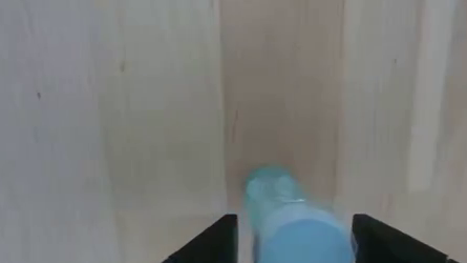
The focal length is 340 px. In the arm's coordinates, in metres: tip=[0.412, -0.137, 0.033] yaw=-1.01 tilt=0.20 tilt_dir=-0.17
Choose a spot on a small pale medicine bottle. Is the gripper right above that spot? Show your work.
Small pale medicine bottle: at (301, 259)
Where the gripper would land: (291, 237)
Offset right in the picture ≈ -0.001 m
Offset up in the picture ≈ 0.000 m
Picture right, in the arm's axes = (cos(yaw), sin(yaw)) = (cos(-1.01), sin(-1.01)) = (0.532, -0.847)
Picture up, in the arm's axes = (-sin(yaw), cos(yaw)) = (0.847, 0.532)
Move = offset right * picture right + offset up * picture up = -0.001 * (0.532, -0.847) + 0.000 * (0.847, 0.532) = (-0.001, 0.001) m
Goal = tip + move = (0.412, -0.137) + (-0.001, 0.001) = (0.411, -0.136) m
Length of the move = sqrt((-0.001)^2 + 0.001^2) = 0.001 m
Lined up (within 0.02 m)? 0.001 < 0.02, so yes
